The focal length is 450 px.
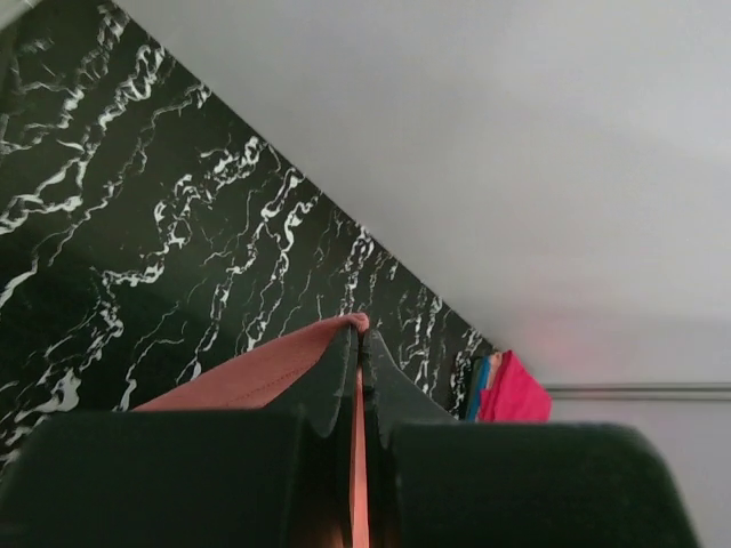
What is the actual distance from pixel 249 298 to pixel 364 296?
21.5 cm

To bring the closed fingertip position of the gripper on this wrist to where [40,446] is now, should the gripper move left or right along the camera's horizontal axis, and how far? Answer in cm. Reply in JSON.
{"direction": "left", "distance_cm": 2.2}

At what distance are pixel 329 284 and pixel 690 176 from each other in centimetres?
48.0

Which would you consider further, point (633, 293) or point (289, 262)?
point (633, 293)

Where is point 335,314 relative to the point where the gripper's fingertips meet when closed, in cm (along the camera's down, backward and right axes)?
(3.7, -53.8, -4.7)

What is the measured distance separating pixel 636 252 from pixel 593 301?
15.2 centimetres

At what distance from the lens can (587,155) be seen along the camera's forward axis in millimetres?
509

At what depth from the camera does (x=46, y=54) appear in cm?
46.5

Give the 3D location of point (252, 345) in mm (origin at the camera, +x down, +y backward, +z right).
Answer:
(87, -579, -149)

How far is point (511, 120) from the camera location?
1.644 feet

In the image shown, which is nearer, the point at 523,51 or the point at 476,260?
the point at 523,51

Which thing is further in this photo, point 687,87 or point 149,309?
point 149,309

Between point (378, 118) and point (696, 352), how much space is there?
2.292 ft

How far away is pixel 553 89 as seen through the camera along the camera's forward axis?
0.455 metres

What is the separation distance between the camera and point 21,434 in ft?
1.307

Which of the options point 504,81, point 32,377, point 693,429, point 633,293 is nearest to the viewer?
point 32,377

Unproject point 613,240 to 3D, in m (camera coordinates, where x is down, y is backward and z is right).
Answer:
(-0.053, -0.613, 0.342)

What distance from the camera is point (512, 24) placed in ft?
1.355

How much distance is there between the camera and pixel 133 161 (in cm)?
51.0

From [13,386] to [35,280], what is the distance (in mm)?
100

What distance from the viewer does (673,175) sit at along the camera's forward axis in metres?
0.498

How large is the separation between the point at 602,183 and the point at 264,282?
1.471 feet

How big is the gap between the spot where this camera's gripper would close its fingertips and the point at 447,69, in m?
0.412

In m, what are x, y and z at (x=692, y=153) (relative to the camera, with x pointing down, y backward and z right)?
(-0.133, -0.468, 0.346)

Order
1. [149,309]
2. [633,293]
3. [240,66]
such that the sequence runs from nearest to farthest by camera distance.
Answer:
1. [149,309]
2. [240,66]
3. [633,293]

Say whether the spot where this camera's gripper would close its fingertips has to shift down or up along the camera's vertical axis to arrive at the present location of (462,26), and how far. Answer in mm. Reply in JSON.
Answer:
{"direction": "up", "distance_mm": 263}

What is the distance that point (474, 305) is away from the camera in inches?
34.59
